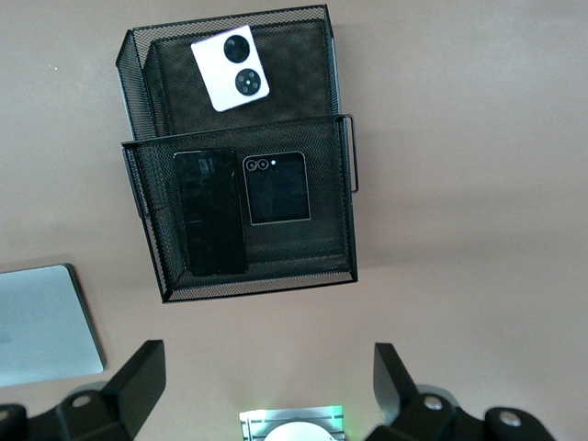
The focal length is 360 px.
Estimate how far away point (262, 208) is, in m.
0.448
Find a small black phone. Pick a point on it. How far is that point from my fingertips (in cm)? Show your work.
Where the fingertips would meet: pixel (272, 351), depth ~ 16.4 cm
Small black phone: pixel (207, 172), depth ~ 41.4 cm
Forward = object depth - fingertip depth = 41.4 - 16.4 = 25.0 cm
Right of the fingertips ~ -9.3 cm
Down from the fingertips ~ -11.8 cm
Straight-line distance = sqrt(forward**2 + right**2 + down**2) = sqrt(25.0**2 + (-9.3)**2 + (-11.8)**2) = 29.2 cm
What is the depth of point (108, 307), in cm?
61.3
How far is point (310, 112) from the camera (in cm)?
52.9
